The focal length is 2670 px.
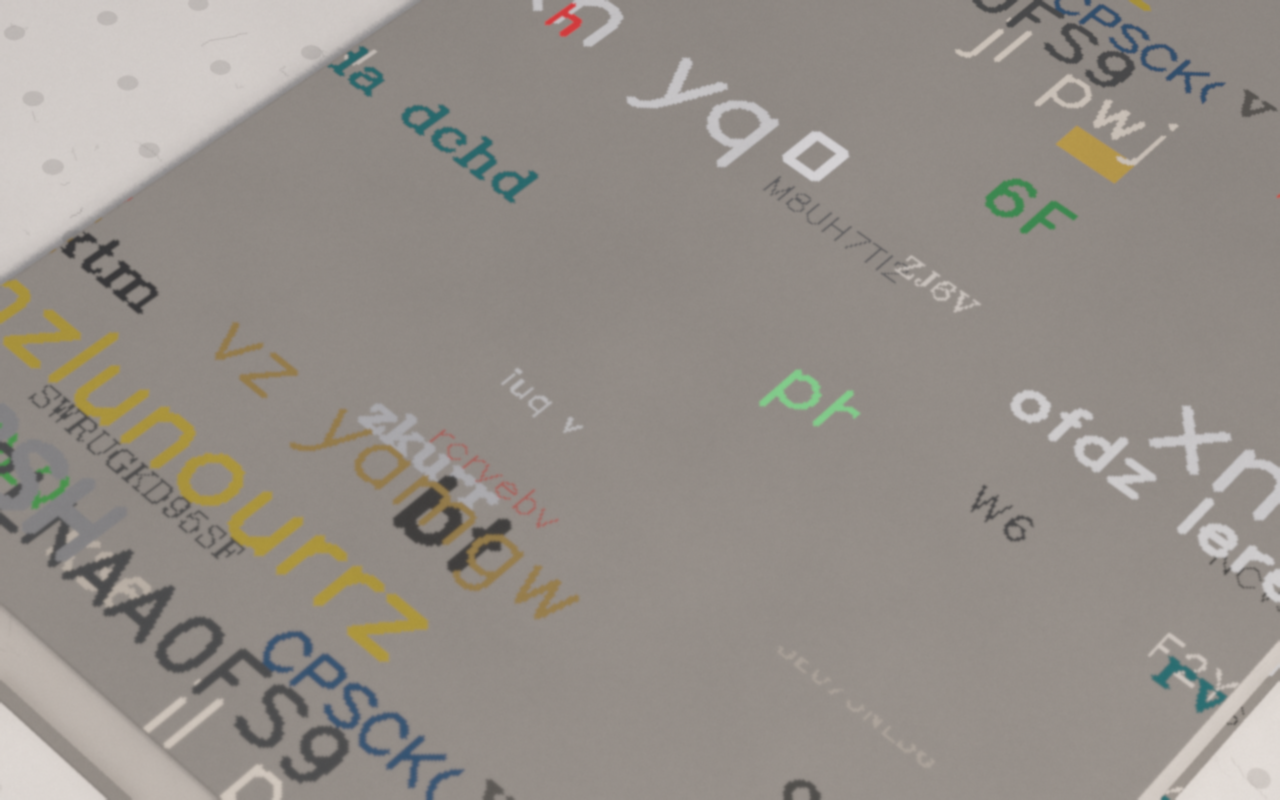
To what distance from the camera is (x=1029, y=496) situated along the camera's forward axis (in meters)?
0.361

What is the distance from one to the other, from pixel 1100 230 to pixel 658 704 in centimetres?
10.8

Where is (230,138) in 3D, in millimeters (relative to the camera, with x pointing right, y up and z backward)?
(-59, 38, -386)

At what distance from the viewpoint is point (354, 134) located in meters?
0.389

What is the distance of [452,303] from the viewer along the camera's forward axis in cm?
37.1

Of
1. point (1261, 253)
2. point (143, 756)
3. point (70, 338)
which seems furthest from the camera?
point (1261, 253)

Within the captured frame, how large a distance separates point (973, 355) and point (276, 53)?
0.435 feet

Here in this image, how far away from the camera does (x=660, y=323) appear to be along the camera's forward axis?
37.3 cm

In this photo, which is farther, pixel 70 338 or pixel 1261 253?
pixel 1261 253

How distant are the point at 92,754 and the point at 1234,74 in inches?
7.97

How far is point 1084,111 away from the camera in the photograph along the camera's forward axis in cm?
40.8

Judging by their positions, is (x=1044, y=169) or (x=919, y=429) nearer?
(x=919, y=429)

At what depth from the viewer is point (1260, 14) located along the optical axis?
0.426 metres

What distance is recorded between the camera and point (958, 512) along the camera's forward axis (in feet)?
1.175

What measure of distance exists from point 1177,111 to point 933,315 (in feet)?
0.199

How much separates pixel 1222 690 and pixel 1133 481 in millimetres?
34

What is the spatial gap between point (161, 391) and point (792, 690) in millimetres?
93

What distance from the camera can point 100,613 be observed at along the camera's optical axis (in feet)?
1.097

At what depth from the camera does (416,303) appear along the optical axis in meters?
0.371

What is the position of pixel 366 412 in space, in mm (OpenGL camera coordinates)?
(-37, -2, -358)

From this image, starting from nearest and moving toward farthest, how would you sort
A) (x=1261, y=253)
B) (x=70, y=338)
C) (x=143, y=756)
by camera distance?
(x=143, y=756), (x=70, y=338), (x=1261, y=253)

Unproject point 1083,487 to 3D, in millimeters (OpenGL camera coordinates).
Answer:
(60, -12, -363)
